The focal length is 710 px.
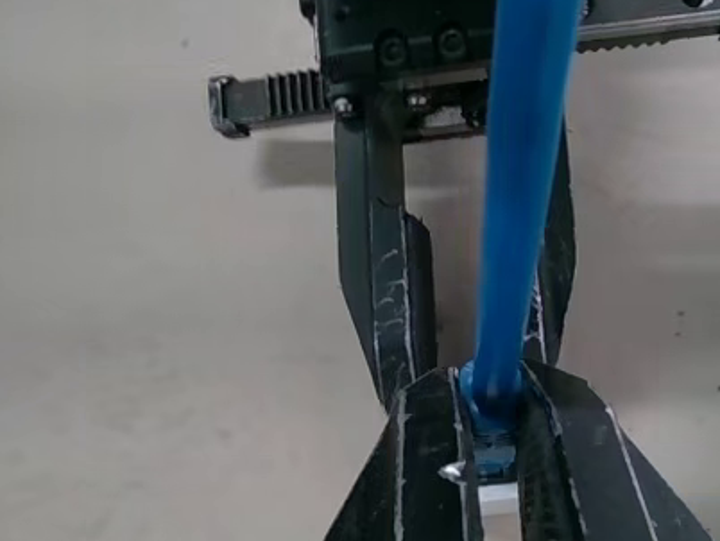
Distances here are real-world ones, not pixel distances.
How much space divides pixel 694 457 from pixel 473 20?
0.10 m

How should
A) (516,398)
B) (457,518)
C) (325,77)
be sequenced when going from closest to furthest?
(457,518) < (516,398) < (325,77)

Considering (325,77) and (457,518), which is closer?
(457,518)

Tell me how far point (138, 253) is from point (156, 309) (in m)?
0.01

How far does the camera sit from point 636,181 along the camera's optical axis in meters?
0.16

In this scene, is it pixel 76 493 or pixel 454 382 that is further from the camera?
pixel 76 493

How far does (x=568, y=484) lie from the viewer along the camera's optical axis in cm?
6.6

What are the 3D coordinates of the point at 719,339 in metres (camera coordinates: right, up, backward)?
(0.079, -0.015, -0.147)

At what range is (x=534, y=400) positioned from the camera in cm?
8.1

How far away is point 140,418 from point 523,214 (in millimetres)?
118

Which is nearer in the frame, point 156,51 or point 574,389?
point 574,389

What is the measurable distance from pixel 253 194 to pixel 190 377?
0.150 ft

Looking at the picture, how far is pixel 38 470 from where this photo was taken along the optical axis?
0.512ft

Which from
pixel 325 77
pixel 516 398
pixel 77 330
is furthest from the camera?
pixel 77 330

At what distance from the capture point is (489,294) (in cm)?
7.4

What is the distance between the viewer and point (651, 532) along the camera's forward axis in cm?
6.1

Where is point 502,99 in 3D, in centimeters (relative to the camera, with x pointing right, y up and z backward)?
(1.2, 1.5, -6.1)

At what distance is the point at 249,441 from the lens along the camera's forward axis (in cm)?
15.3

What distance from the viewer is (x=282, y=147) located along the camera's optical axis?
177 millimetres

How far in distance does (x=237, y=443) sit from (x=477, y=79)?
9.0 cm

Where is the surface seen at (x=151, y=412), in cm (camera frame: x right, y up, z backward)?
(-4.5, -3.2, -15.8)

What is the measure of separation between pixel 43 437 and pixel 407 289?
8.9 cm

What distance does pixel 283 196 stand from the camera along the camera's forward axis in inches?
6.80
